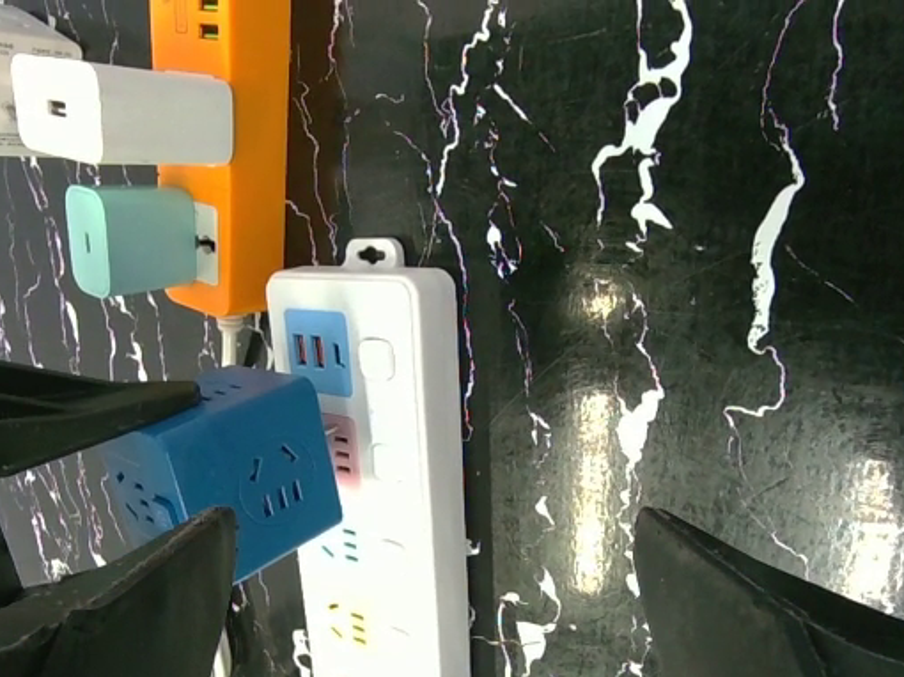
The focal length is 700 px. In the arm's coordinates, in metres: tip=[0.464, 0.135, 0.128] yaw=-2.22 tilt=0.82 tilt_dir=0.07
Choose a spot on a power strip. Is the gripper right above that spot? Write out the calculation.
Power strip: at (369, 326)
Spot straight below the gripper: (630, 409)
Offset right in the image ≈ -0.089 m
Offset up in the image ≈ 0.026 m
Image right, in the arm's axes = (cos(yaw), sin(yaw)) = (cos(-2.22), sin(-2.22)) = (-0.605, -0.797)
Image up, in the arm's axes = (-sin(yaw), cos(yaw)) = (0.797, -0.605)
Move = offset right · image right + offset up · image up = -0.089 · (-0.605, -0.797) + 0.026 · (0.797, -0.605) = (0.075, 0.055) m
Target = tip + move = (0.464, 0.135) + (0.075, 0.055) = (0.539, 0.190) m
Distance to move = √(0.075² + 0.055²) = 0.093 m
Lined up (within 0.02 m)? 0.093 ≥ 0.02, so no
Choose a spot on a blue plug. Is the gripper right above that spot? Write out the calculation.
Blue plug: at (247, 451)
Spot straight below the gripper: (630, 409)
Offset right in the image ≈ -0.097 m
Offset up in the image ≈ -0.008 m
Image right, in the arm's axes = (cos(yaw), sin(yaw)) = (cos(-2.22), sin(-2.22)) = (-0.605, -0.797)
Image up, in the arm's axes = (-sin(yaw), cos(yaw)) = (0.797, -0.605)
Move = offset right · image right + offset up · image up = -0.097 · (-0.605, -0.797) + (-0.008) · (0.797, -0.605) = (0.052, 0.082) m
Target = tip + move = (0.464, 0.135) + (0.052, 0.082) = (0.516, 0.217) m
Distance to move = √(0.052² + 0.082²) = 0.097 m
Lined up (within 0.02 m)? 0.097 ≥ 0.02, so no
